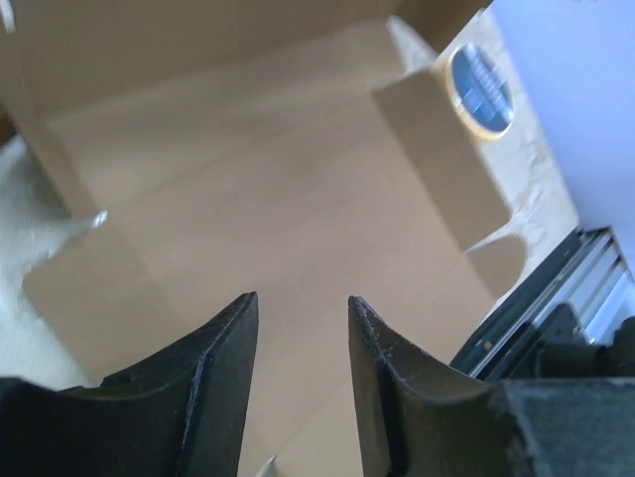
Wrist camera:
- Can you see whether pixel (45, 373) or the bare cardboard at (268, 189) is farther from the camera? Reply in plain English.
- That's the bare cardboard at (268, 189).
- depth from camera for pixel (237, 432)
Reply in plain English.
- Maybe 11.2 centimetres.
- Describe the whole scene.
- Two dark gripper fingers reach in from the bottom over a large piece of folded brown cardboard, which looks like an open box. A roll of tape with a blue centre lies near the top right on a pale, mottled surface. A bluish-white surface and some metal and black hardware are visible along the right side.
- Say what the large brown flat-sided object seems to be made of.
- It seems to be made of cardboard.
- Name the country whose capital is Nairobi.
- Kenya
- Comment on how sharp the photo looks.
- The photo is rather soft and blurry, especially in the background.
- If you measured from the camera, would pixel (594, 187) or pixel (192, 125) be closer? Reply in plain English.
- That would be pixel (192, 125).
